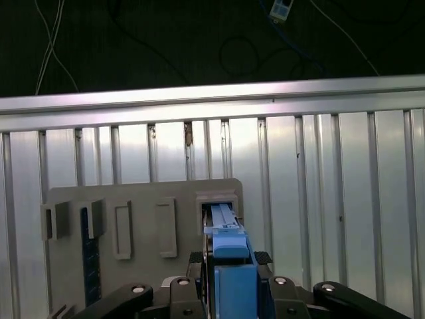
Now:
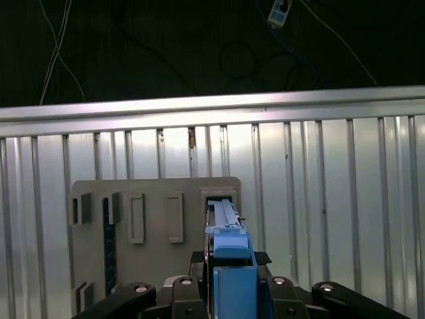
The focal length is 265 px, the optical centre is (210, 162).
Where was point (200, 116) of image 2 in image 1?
[198, 109]
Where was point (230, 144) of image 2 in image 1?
[232, 141]
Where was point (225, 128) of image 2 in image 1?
[227, 123]
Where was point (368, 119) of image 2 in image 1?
[392, 112]
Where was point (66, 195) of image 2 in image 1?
[42, 204]
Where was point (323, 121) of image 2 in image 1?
[340, 114]
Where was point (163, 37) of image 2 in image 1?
[160, 33]
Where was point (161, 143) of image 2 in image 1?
[152, 141]
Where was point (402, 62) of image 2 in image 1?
[410, 57]
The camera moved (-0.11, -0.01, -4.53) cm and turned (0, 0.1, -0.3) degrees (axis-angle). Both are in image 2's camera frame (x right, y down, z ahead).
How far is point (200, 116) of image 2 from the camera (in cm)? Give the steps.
In image 1: (198, 109)
Lens distortion: small
Corrected for the turn = (198, 109) rotated by (0, -0.1, 0.3) degrees = (198, 109)
Parallax in y = 109 - 116 = -7 px, too small to triangulate
Depth by eye ≈ 33.1 cm
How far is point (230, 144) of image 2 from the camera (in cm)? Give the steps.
In image 1: (232, 141)
Lens distortion: small
Corrected for the turn = (232, 141) rotated by (0, -0.1, 0.3) degrees = (232, 141)
Parallax in y = 141 - 144 = -3 px, too small to triangulate
Depth by eye ≈ 33.0 cm
